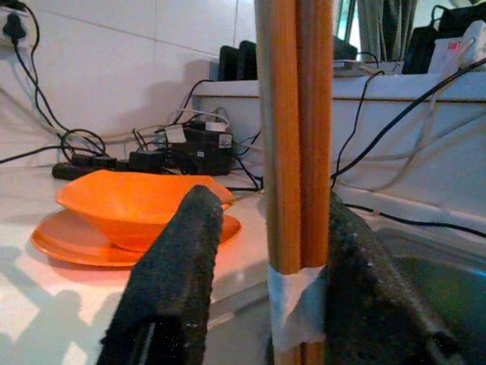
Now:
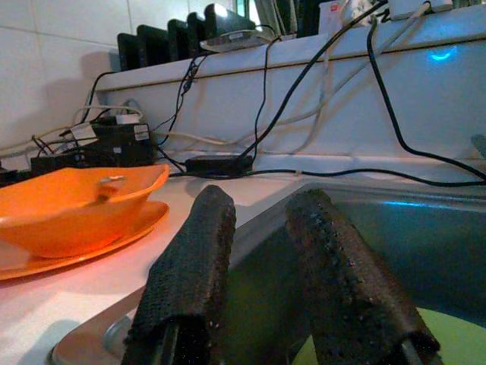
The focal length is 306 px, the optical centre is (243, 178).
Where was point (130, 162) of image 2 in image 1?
[210, 167]
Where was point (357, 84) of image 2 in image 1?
[464, 132]
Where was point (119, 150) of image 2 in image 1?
[202, 155]
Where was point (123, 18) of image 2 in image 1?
[229, 32]
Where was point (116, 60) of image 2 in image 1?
[215, 69]
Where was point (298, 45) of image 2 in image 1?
[403, 81]
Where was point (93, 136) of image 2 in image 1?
[182, 137]
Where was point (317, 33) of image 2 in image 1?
[427, 70]
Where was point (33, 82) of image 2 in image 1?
[142, 82]
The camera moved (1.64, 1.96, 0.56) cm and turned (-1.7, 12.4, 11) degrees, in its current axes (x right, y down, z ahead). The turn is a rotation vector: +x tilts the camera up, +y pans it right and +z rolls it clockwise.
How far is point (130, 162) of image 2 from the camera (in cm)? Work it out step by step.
Match in image 1: (210, 167)
Lens distortion: small
Without the rotation = (210, 167) rotated by (1.7, -12.4, -11) degrees = (138, 171)
Shift in y = 171 - 162 = 9 px, too small to triangulate
Depth by eye: about 67.7 cm
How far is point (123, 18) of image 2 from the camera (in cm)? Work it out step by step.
Match in image 1: (229, 32)
Lens distortion: small
Without the rotation = (229, 32) rotated by (1.7, -12.4, -11) degrees = (130, 26)
Shift in y = 26 - 18 = 8 px, too small to triangulate
Depth by eye: about 88.1 cm
